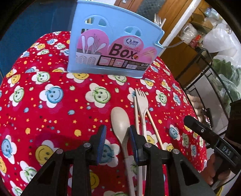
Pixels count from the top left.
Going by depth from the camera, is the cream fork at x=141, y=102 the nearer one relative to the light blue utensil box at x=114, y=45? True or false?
False.
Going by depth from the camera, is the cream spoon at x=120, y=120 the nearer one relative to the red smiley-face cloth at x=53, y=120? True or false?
False.
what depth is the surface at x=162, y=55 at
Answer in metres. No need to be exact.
The camera sees the surface at x=162, y=55 at a depth of 1.08 m.
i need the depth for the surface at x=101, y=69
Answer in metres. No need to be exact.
From where the picture was taken, the surface at x=101, y=69 is about 0.17 m away.
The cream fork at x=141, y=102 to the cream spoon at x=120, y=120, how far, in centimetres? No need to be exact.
The real-world distance between the cream fork at x=141, y=102 and the cream spoon at x=120, y=120 is approximately 6 cm.
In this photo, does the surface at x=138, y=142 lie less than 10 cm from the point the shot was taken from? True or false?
True.
